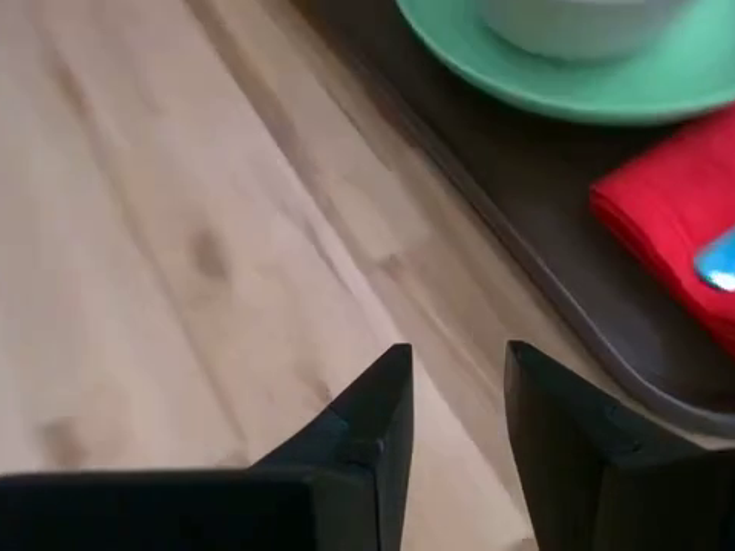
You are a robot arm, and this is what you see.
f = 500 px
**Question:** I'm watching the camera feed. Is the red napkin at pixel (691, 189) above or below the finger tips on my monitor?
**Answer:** The red napkin at pixel (691, 189) appears above the finger tips in the photo.

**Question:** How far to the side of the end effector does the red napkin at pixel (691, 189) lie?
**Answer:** 0.132 meters right.

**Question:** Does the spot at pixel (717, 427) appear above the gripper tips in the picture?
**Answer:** No.

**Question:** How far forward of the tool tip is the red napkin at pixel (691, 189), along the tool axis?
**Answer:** Still 0.152 meters.

